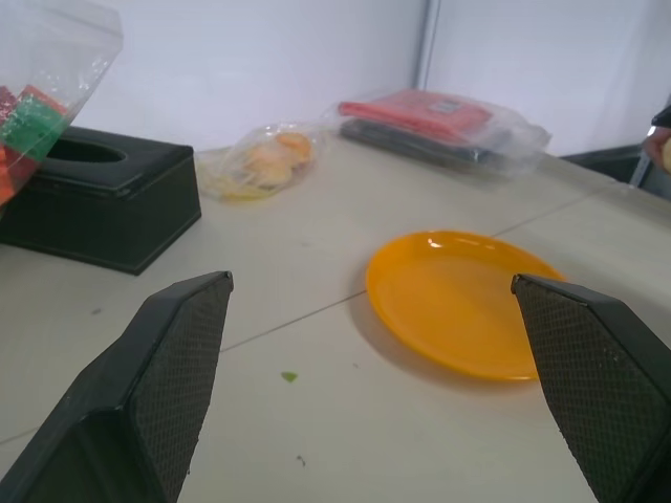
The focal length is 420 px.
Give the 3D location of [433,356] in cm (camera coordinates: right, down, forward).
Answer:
(7.0, 7.5, 29.8)

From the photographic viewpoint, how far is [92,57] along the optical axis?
1.076 ft

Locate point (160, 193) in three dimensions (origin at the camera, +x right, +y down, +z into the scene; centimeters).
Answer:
(-16.8, -5.8, 39.8)

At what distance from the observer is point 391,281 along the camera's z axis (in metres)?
0.384

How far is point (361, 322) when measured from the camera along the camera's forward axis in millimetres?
344

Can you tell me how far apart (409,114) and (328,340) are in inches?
18.17

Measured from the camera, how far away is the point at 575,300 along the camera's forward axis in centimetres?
7.9

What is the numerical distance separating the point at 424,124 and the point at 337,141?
0.154 metres

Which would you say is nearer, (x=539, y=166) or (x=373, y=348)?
(x=373, y=348)

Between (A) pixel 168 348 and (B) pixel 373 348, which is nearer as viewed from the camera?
(A) pixel 168 348

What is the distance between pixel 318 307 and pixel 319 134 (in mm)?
462

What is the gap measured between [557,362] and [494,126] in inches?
27.01

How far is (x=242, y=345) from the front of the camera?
0.313m

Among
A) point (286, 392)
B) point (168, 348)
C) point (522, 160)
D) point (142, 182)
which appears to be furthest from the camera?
point (522, 160)

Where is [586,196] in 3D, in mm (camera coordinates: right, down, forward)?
(364, -82, 598)

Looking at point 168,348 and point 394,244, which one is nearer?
point 168,348

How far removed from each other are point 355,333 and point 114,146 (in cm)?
30.8

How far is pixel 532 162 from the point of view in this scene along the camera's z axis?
1.989 ft

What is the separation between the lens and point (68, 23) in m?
0.335

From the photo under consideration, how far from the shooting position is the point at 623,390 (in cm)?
6.5

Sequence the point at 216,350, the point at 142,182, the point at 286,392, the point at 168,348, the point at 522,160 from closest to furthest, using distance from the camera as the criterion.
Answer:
the point at 168,348 < the point at 216,350 < the point at 286,392 < the point at 142,182 < the point at 522,160

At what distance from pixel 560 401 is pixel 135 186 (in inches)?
14.55

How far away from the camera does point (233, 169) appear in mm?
526
